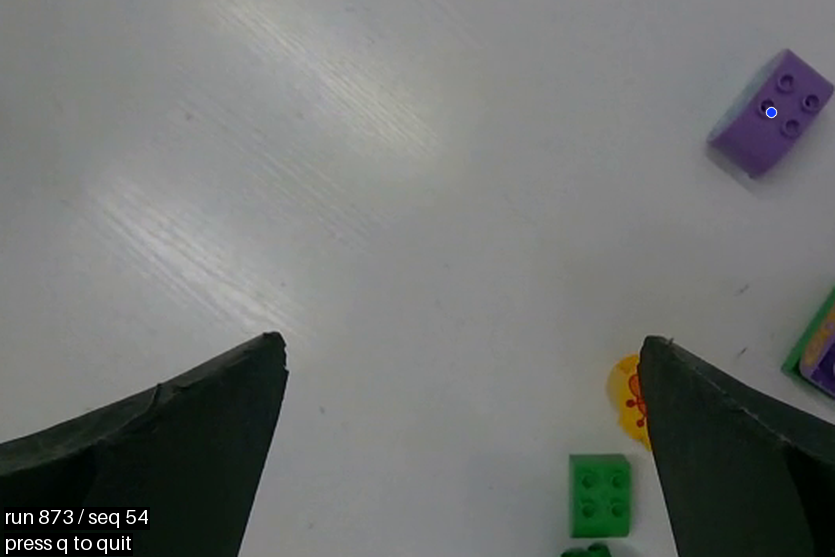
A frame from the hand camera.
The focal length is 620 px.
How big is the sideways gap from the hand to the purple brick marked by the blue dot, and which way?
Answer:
5.9 inches to the right
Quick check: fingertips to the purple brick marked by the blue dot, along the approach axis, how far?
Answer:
roughly 7.1 inches
